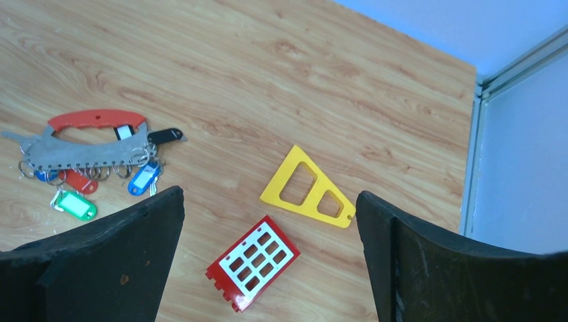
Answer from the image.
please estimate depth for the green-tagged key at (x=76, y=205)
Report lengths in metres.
0.346 m

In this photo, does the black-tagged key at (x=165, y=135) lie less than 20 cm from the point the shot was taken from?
no

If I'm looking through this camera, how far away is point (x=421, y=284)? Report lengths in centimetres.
7.8 cm

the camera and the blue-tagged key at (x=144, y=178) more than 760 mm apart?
no

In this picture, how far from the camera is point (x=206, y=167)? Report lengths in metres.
0.398 m

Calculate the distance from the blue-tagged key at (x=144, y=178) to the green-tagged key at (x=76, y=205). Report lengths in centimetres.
8.3 cm

